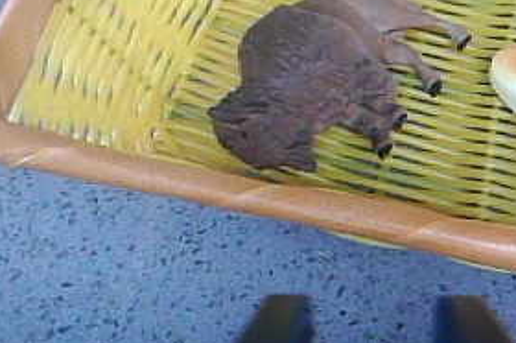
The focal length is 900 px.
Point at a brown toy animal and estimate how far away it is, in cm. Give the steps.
Position in the image: (314, 59)
Endpoints: (244, 35), (403, 121)
Span in pixels = √((403 − 244)² + (121 − 35)²) = 181 px
Physical span ≈ 6.0 cm
Distance from the camera = focal length × physical span / span in pixels = 900 × 6.0 / 181 = 29.8 cm
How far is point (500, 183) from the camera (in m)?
0.298
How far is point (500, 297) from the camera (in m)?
0.286
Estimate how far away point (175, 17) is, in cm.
31.1
